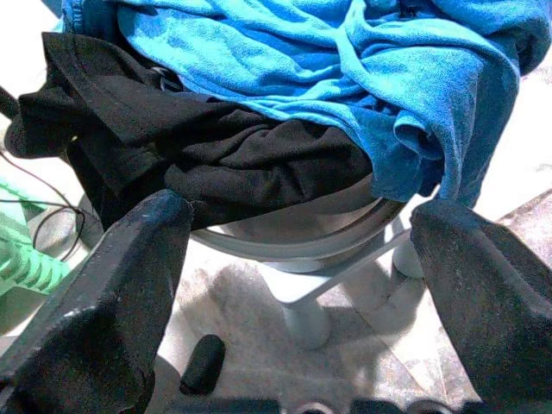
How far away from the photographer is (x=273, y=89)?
20.1 cm

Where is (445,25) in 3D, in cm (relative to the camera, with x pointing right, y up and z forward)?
(8.4, 8.7, 17.1)

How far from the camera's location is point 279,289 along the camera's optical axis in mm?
483

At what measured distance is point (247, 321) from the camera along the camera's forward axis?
74.3cm

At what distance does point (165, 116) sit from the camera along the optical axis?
0.617 feet

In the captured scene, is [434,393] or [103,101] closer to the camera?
[103,101]

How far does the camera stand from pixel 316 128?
18.7 cm

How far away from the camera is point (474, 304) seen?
0.07 metres

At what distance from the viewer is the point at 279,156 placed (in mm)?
185

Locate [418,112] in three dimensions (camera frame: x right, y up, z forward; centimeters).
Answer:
(6.0, 3.8, 14.6)

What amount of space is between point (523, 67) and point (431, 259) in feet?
0.55

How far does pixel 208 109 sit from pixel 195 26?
0.07 meters

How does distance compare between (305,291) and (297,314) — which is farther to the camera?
(297,314)

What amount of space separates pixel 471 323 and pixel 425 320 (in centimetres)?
67.6

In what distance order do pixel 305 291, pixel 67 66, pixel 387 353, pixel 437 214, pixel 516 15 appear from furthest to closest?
pixel 387 353, pixel 305 291, pixel 67 66, pixel 516 15, pixel 437 214

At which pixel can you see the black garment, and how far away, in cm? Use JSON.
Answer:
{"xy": [233, 155], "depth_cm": 19.4}

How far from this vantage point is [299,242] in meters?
0.28

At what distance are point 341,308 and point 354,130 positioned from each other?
607 mm
